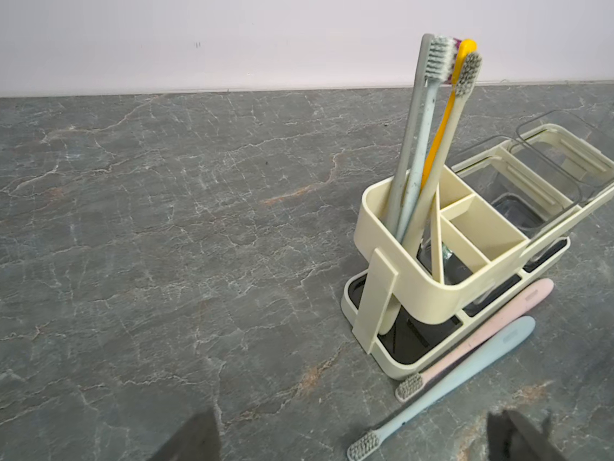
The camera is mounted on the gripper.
(1) Is the yellow brush on the gripper's right or left side? Reply in plain English.
Solution: Measured against the claw, the yellow brush lies right.
(2) How much farther forward along the gripper's pointing direction is the yellow brush than the fingertips? Measure in metres. No need to be exact. Reply in plain English.
Solution: The fingertips would draw level with the yellow brush after a forward move of 0.16 metres.
(3) Along the approach direction, how far is the toothbrush at (x=518, y=330) past the fingertips? Measure in metres. No need to be exact. Reply in plain English.
Solution: For the fingertips to be even with the toothbrush at (x=518, y=330), the arm must advance 0.17 metres.
(4) The toothbrush at (x=518, y=330) is on the left or the right of the end effector? Reply in plain English.
Solution: Relative to the end effector, the toothbrush at (x=518, y=330) falls on the right.
(5) Find how much the yellow brush is above or below the end effector axis, per the wrist camera. Measure in metres. No need to be exact. Reply in plain English.
Solution: In the gripper's frame, the yellow brush's up/down displacement from the approach line is 0.08 metres up.
